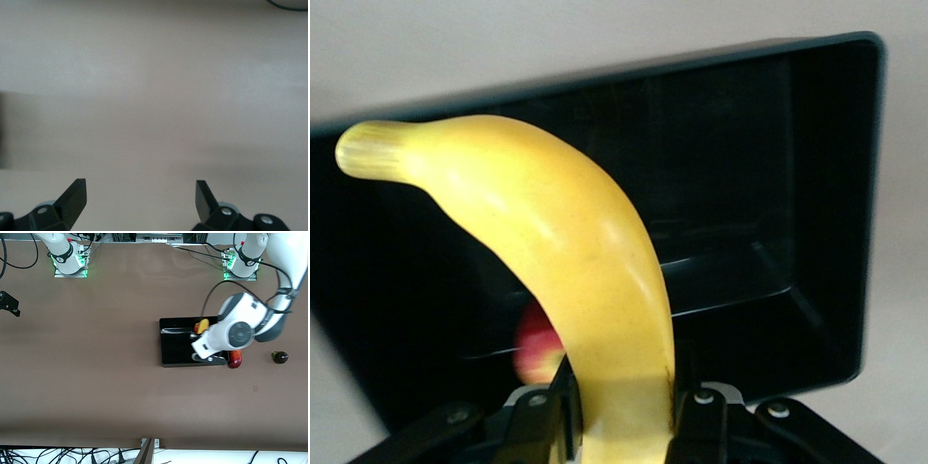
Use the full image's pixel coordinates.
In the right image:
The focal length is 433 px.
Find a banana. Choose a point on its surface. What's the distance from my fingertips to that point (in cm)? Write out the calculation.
Where the fingertips would meet: pixel (632, 364), depth ≈ 16.4 cm
Banana: pixel (579, 264), depth ≈ 10.5 cm
Forward = object depth - fingertip depth = 10.5 - 16.4 = -5.9 cm
Right of the fingertips ≈ -0.9 cm
Down from the fingertips ≈ -4.7 cm
Distance = √(forward² + right² + down²) = √((-5.9)² + (-0.9)² + (-4.7)²) = 7.6 cm
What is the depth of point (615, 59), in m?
0.292
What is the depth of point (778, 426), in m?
0.103
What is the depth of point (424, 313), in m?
0.341
